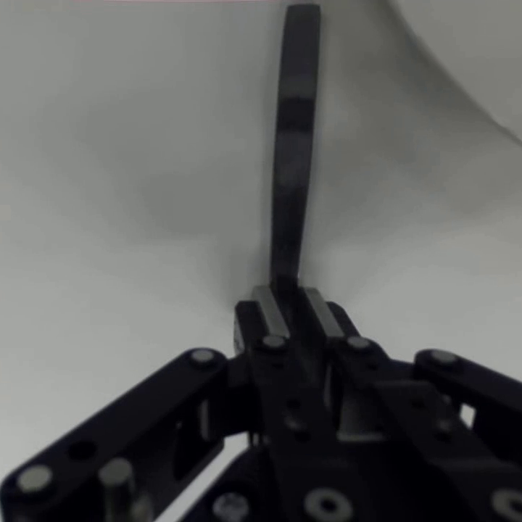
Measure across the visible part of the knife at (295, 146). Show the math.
Physical span ≈ 1.2 cm
Opposite edges: (273, 145), (313, 148)
Span in the image = √((313 - 273)² + (148 - 145)²) = 40 px
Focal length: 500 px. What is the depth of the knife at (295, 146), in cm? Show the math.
Depth = focal length × physical span / span in the image = 500 × 1.2 / 40 = 15.0 cm
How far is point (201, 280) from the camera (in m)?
0.168
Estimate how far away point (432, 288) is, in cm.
16.6
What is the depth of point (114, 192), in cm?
16.1
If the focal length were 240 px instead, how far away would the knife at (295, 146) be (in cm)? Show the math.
Depth = focal length × physical span / span in the image = 240 × 1.2 / 40 = 7.2 cm
